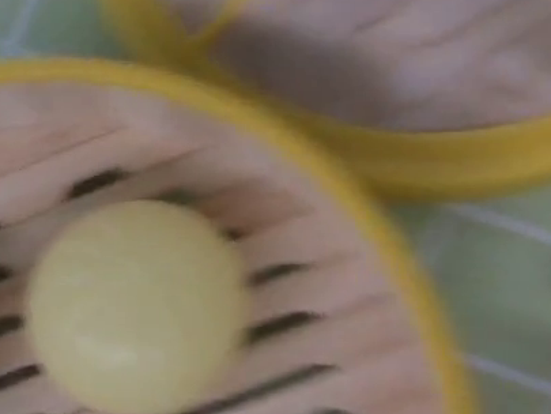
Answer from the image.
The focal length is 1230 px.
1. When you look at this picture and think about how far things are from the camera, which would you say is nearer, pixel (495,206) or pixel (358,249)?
pixel (358,249)
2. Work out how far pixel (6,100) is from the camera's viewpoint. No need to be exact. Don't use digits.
thirty-two centimetres
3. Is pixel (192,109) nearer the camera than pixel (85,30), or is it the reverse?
pixel (192,109)
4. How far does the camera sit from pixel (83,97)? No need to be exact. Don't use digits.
thirty-two centimetres
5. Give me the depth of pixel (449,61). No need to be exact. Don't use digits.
thirty-five centimetres
